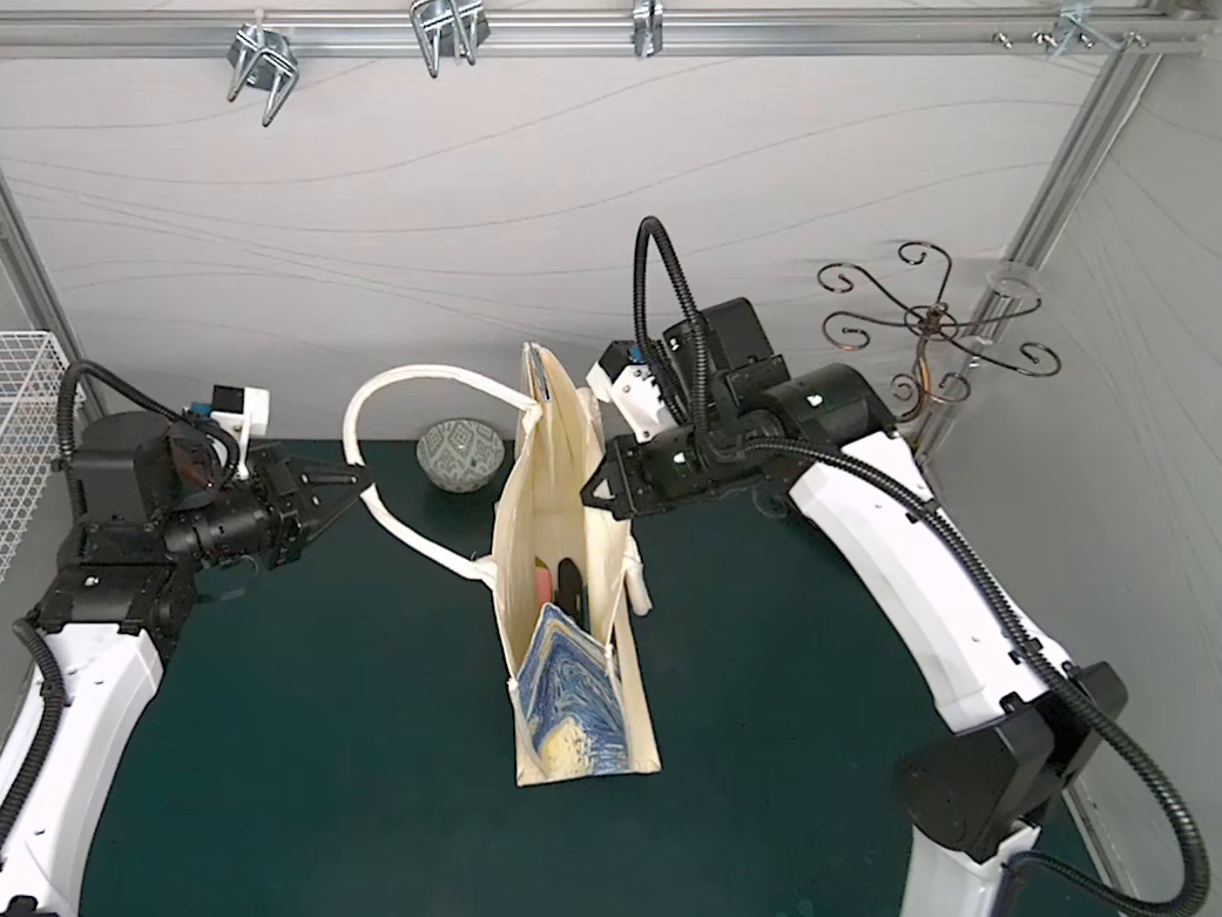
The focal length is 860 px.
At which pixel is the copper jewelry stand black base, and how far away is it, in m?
(938, 319), 0.912 m
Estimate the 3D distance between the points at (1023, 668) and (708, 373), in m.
0.273
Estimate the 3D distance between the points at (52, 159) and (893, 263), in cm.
94.3
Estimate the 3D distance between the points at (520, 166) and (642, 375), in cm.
37.5
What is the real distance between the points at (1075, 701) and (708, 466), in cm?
27.5
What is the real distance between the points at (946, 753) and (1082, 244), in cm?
75.8
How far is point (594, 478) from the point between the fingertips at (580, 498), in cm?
3.6
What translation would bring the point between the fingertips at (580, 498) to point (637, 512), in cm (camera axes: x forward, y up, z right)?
-10.6, -1.4, 3.4
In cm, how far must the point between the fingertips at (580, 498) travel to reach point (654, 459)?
12.2
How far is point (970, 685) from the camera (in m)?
0.487
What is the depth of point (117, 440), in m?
0.581
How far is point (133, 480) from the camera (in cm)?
56.4
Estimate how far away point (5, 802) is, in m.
0.437
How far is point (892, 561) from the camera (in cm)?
50.7
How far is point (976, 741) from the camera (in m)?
0.476
